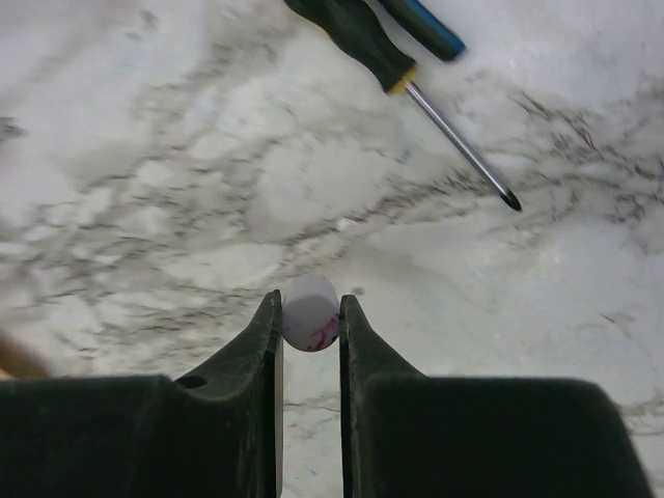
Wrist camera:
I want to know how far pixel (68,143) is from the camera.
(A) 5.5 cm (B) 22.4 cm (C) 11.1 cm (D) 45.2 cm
B
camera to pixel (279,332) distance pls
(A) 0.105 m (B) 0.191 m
A
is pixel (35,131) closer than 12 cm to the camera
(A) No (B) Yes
A
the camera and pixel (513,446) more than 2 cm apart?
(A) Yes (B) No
A
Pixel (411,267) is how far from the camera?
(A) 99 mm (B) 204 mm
B
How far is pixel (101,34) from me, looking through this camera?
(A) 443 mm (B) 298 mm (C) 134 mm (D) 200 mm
D
